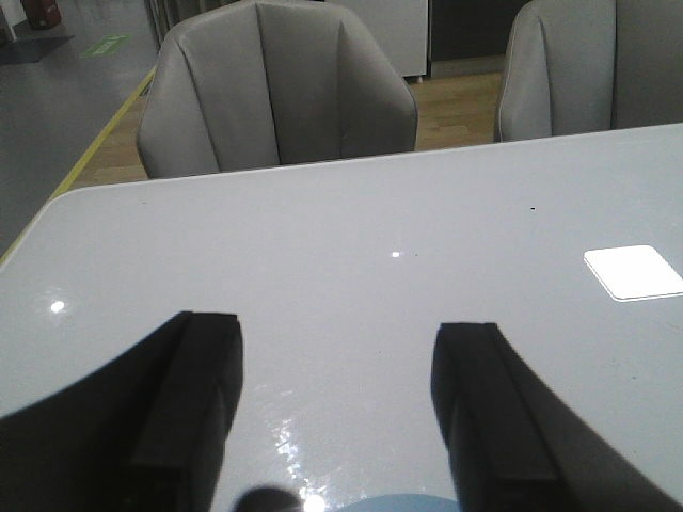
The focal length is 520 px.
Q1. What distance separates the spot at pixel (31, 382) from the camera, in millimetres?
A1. 456 millimetres

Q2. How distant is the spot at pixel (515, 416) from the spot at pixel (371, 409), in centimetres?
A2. 33.9 centimetres

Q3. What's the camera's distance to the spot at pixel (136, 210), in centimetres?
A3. 68.2 centimetres

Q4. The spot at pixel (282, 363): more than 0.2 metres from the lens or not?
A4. yes

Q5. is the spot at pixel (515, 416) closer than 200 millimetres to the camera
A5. yes

